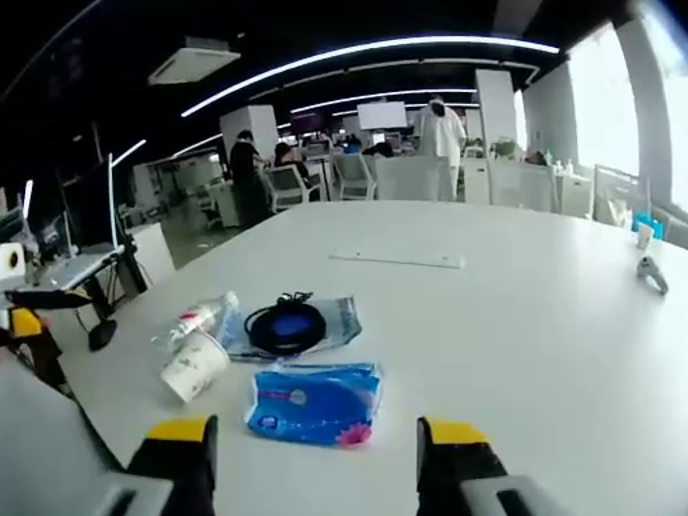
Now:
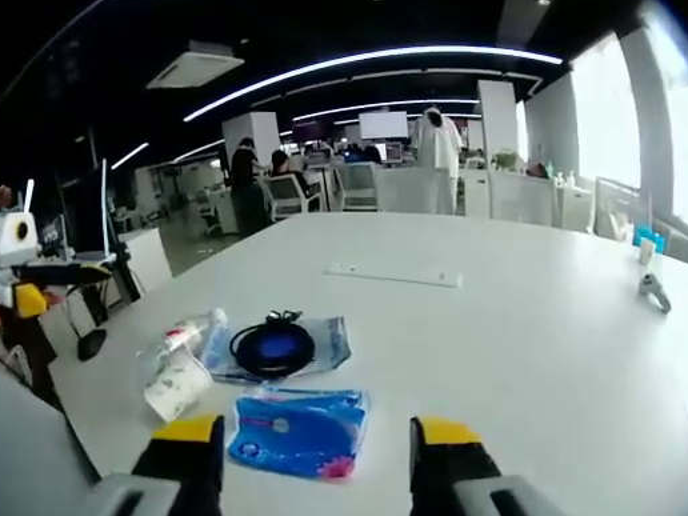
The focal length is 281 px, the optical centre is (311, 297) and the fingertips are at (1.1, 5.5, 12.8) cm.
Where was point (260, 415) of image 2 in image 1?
[278, 388]
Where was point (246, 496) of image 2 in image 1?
[263, 467]
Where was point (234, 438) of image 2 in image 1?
[252, 412]
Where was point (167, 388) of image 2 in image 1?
[185, 367]
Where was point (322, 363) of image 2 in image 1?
[334, 339]
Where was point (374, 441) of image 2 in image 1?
[388, 411]
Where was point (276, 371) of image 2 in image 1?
[290, 348]
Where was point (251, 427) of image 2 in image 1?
[269, 400]
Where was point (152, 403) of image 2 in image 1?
[170, 382]
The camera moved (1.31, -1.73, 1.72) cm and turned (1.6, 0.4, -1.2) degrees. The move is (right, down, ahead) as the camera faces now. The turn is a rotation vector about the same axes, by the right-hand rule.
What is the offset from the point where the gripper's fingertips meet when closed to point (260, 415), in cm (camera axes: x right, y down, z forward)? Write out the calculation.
In image 1: (278, 388)
Lens distortion: too large to triangulate
Estimated depth: about 26.7 cm
Right of the camera: about -5.3 cm
Down from the camera: about 12.1 cm
From the fingertips = (right, down, depth) - fingertips = (-5.3, 12.1, 26.7) - (1.1, 5.5, 12.8) = (-6.4, 6.6, 13.9) cm
If I closed now, would that point be between the fingertips? no
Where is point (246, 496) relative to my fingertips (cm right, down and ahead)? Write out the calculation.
In image 1: (263, 467)
Lens distortion: too large to triangulate
Estimated depth: about 20.7 cm
Right of the camera: about -6.1 cm
Down from the camera: about 18.5 cm
From the fingertips = (right, down, depth) - fingertips = (-6.1, 18.5, 20.7) - (1.1, 5.5, 12.8) = (-7.2, 13.0, 7.9) cm
If I closed now, would that point be between the fingertips? no
